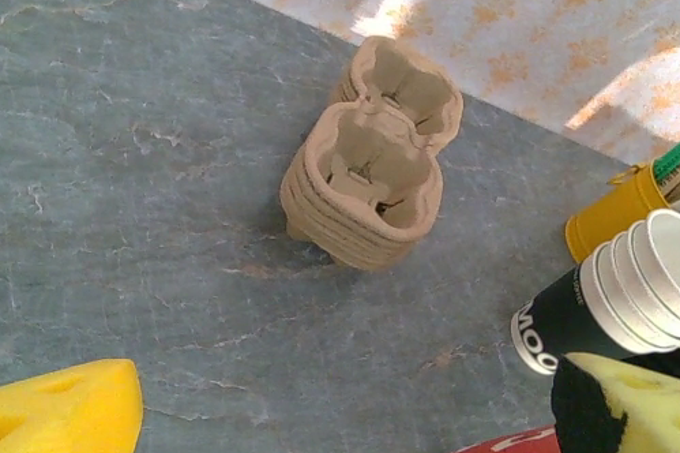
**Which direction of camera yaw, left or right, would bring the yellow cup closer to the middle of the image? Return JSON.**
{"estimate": "right"}

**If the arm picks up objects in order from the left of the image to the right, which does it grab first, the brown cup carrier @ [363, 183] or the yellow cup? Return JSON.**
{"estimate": "the brown cup carrier"}

